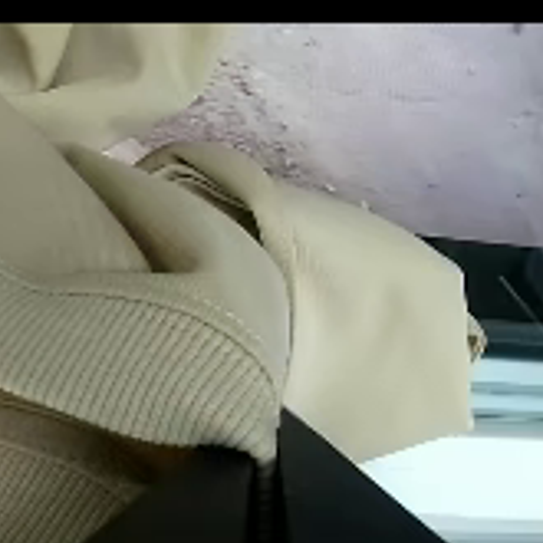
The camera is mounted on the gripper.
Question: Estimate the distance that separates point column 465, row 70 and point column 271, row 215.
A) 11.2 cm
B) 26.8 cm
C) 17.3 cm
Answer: A

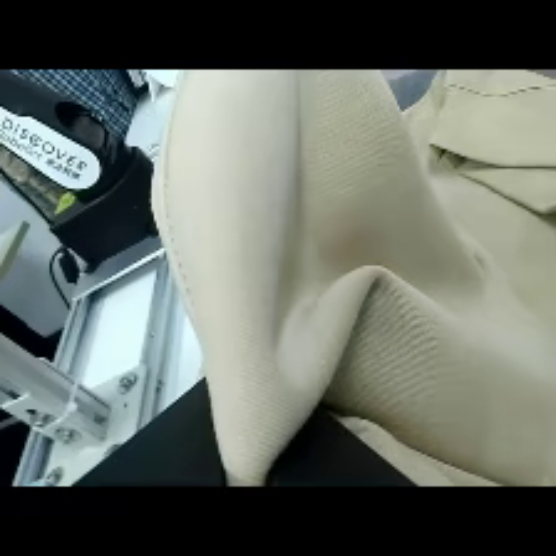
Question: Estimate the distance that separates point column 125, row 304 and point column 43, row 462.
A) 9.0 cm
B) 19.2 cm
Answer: B

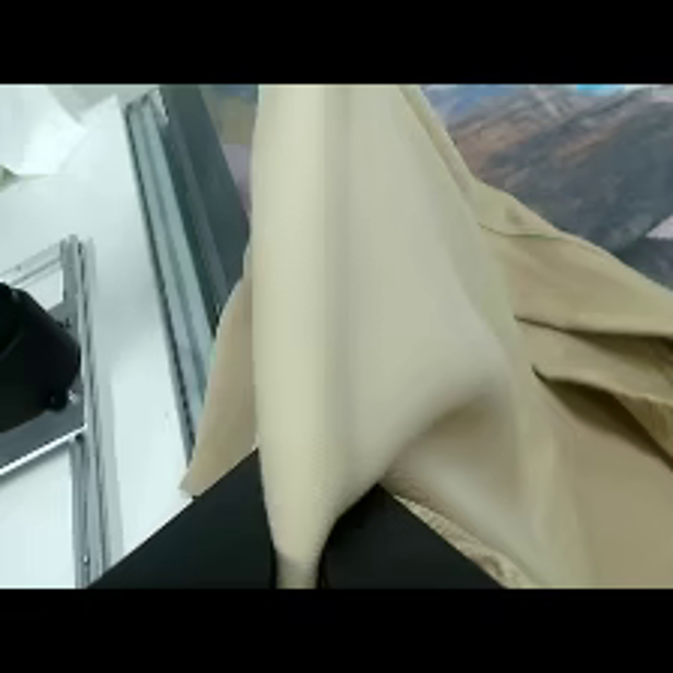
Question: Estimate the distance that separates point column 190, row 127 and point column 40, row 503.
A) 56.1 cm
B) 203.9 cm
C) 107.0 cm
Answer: A

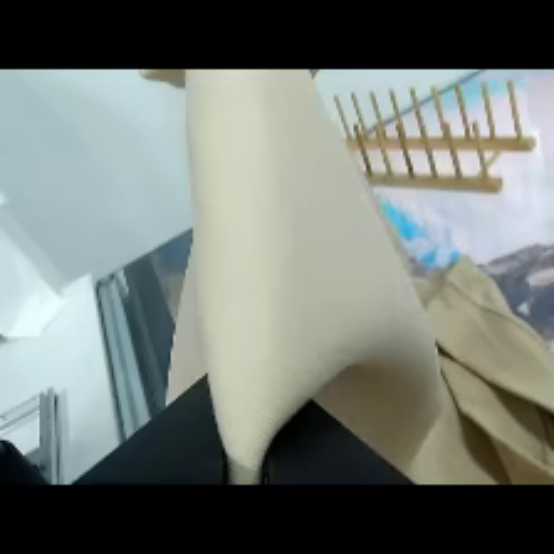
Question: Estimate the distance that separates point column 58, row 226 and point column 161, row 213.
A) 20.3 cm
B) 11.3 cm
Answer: A

